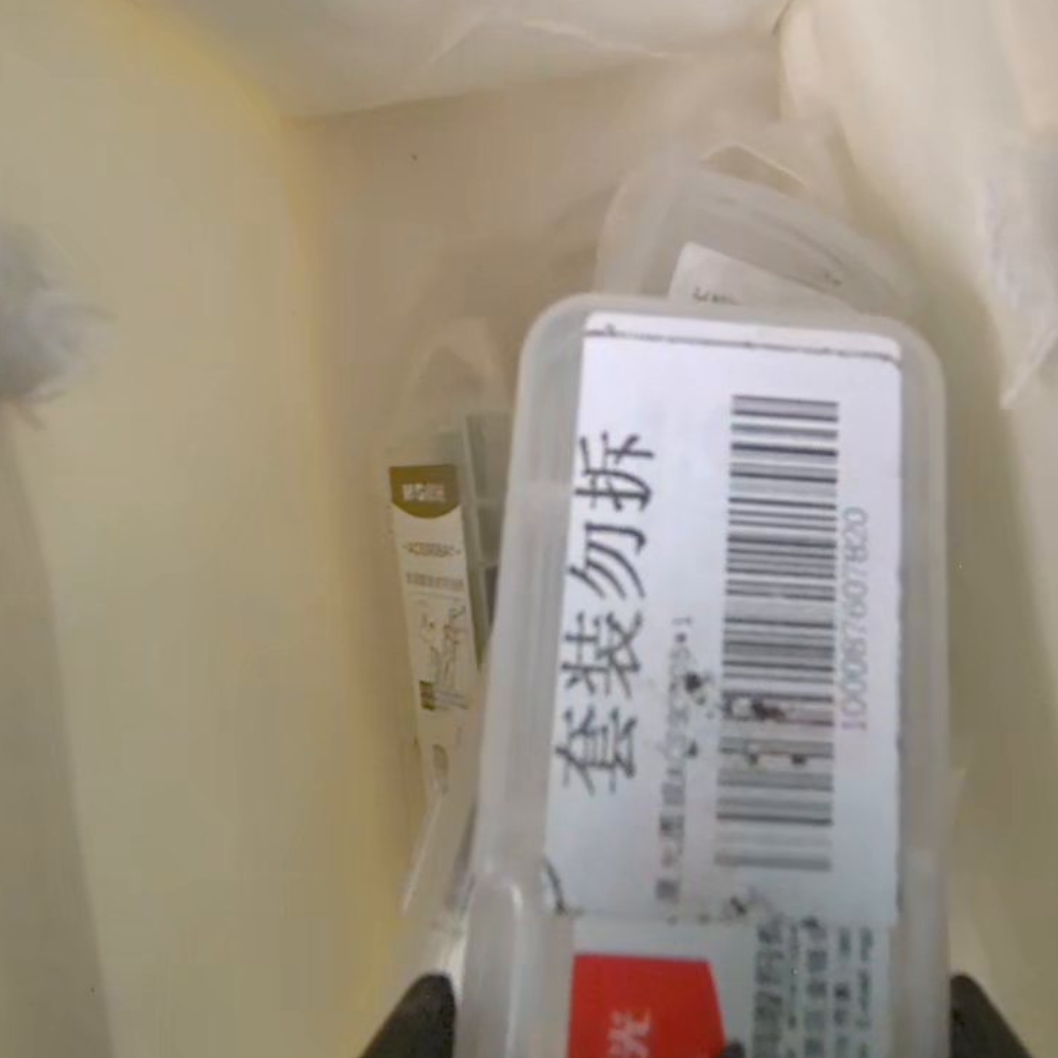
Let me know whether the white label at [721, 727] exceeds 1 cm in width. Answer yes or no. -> yes
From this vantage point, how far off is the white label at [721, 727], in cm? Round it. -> around 8 cm
